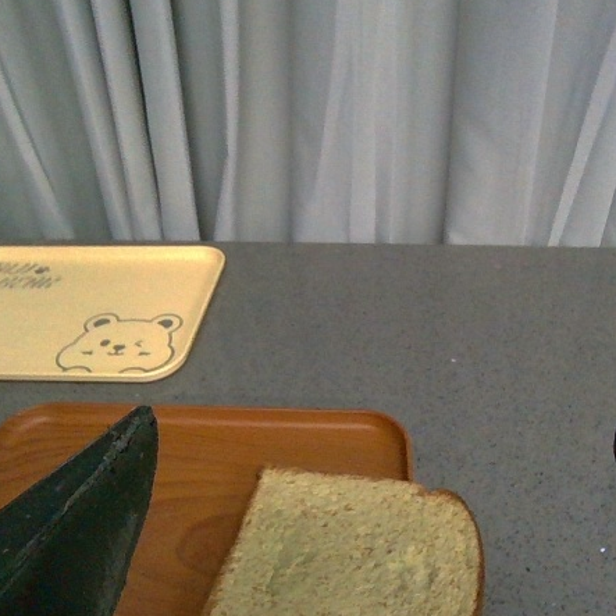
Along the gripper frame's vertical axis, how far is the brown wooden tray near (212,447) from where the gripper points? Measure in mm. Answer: down 233
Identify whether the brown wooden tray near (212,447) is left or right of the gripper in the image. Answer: left
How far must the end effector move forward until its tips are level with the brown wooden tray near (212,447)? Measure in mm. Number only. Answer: 227
